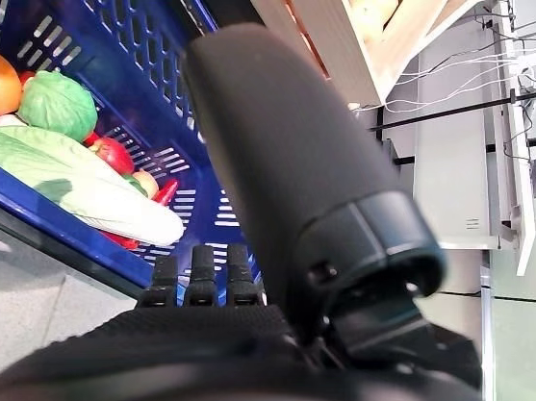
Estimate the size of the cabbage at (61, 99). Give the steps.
Physical size ≈ 7.5 cm
Endpoints: (51, 130), (69, 78)
Apparent size = sqrt((69 - 51)^2 + (130 - 78)^2) = 55 px
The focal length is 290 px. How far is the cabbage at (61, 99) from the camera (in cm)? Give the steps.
Depth = focal length * physical size / apparent size = 290 * 7.5 / 55 = 39.5 cm
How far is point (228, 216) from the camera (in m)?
0.48
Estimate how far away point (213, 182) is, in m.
0.52
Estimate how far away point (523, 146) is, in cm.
111.6
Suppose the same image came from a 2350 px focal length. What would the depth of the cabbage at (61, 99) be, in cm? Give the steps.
Depth = focal length * physical size / apparent size = 2350 * 7.5 / 55 = 320.5 cm
